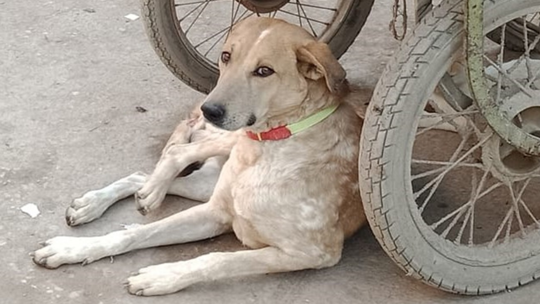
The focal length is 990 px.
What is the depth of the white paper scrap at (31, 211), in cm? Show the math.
Edge pixels: (23, 205), (39, 215)
Real span ≈ 6.3 cm
Apparent span = √((39 - 23)² + (215 - 205)²) = 19 px
Depth = focal length · real span / apparent span = 990 · 6.3 / 19 = 328.3 cm
